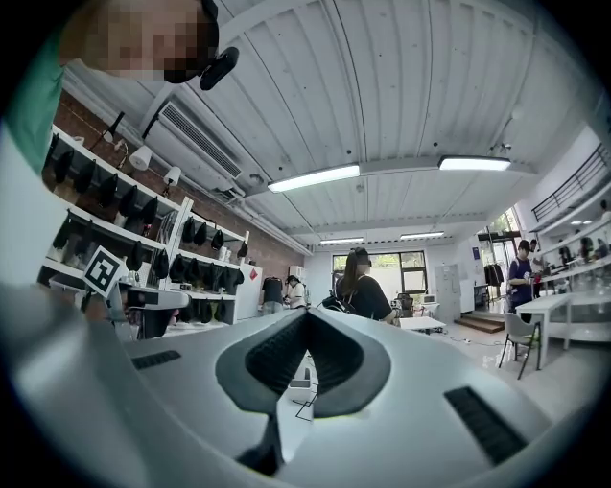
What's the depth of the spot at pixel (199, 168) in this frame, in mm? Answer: 1662 mm.
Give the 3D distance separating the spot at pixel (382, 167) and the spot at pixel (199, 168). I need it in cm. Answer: 256.2 cm.
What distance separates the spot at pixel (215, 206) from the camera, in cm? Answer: 247.3 cm.
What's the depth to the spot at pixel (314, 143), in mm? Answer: 1665 mm.
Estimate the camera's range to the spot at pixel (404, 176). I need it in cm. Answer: 200.9 cm.
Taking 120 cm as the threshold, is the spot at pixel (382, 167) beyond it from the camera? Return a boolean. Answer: True
